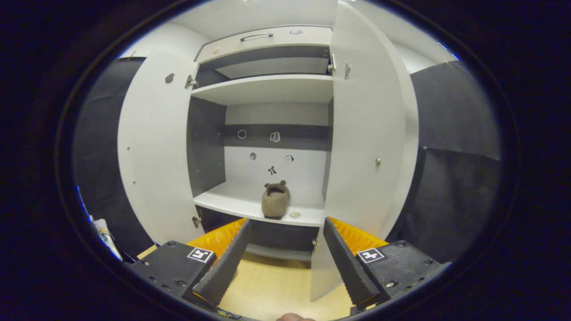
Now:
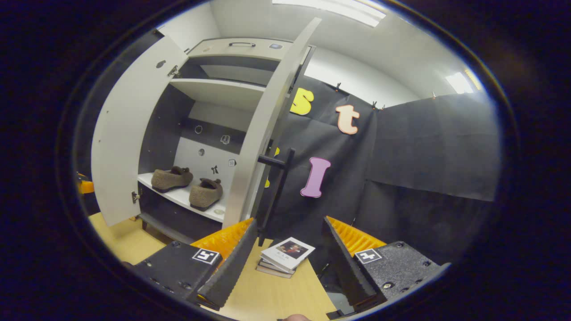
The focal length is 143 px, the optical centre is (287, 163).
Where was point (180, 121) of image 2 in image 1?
[218, 130]
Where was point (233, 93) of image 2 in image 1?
[273, 87]
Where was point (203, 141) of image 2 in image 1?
[250, 144]
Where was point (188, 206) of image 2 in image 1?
[262, 218]
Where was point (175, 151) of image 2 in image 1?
[223, 162]
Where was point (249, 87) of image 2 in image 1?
[293, 76]
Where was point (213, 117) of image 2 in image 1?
[253, 117]
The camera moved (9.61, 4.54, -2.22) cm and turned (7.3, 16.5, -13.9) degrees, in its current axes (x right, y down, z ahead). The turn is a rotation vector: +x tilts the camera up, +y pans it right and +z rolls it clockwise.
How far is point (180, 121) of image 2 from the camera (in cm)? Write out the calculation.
Same point in image 1: (218, 130)
Lens distortion: too large to triangulate
Depth by eye ≈ 55.3 cm
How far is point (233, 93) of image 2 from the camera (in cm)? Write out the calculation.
Same point in image 1: (273, 87)
Lens distortion: too large to triangulate
Depth by eye ≈ 43.0 cm
